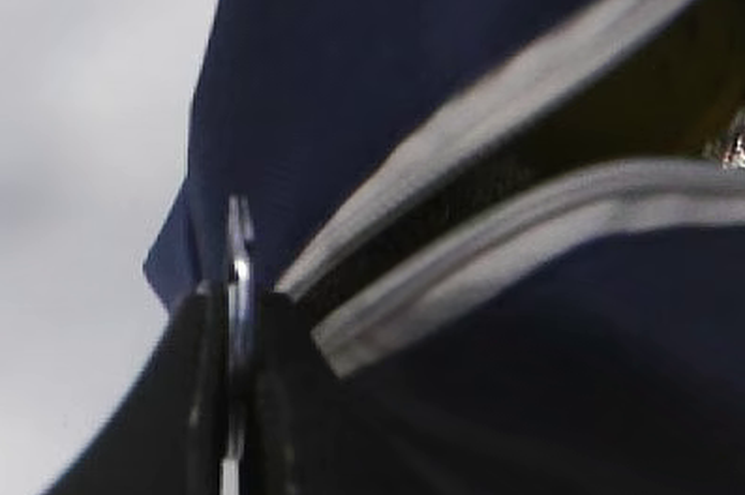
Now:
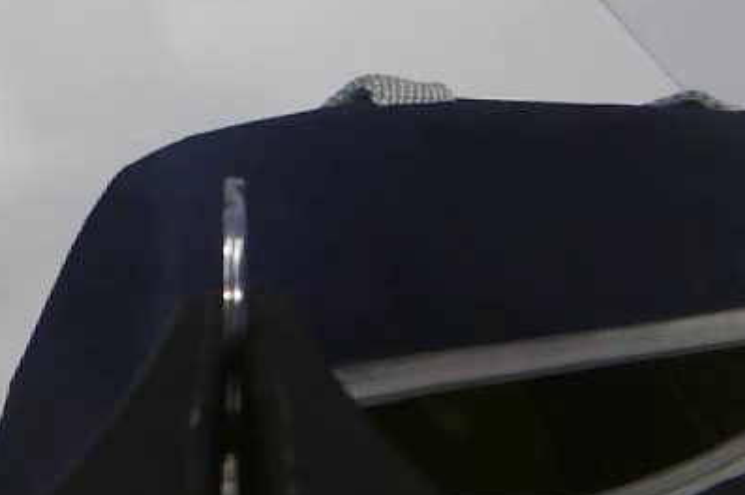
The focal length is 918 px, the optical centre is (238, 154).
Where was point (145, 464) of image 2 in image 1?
on the gripper
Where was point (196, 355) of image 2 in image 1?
on the gripper
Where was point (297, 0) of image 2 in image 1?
out of view
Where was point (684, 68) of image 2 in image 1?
out of view
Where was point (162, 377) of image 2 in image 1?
on the gripper
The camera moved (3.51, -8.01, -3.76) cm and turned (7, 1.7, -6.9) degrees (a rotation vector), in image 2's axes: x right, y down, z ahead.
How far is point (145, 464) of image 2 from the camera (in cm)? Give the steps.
Same point in image 1: it moves with the camera, so can't triangulate
Estimated depth ≈ 7.8 cm
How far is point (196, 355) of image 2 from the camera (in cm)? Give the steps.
Same point in image 1: it moves with the camera, so can't triangulate
Estimated depth ≈ 9.7 cm
